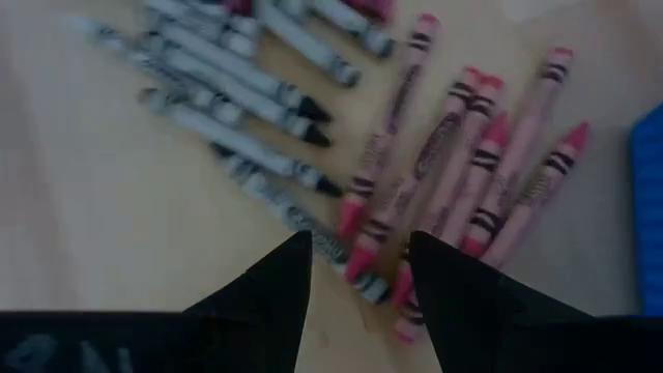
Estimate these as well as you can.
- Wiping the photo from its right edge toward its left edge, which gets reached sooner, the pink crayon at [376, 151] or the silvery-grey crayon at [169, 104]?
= the pink crayon
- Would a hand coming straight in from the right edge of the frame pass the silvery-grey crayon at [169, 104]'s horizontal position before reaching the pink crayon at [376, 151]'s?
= no
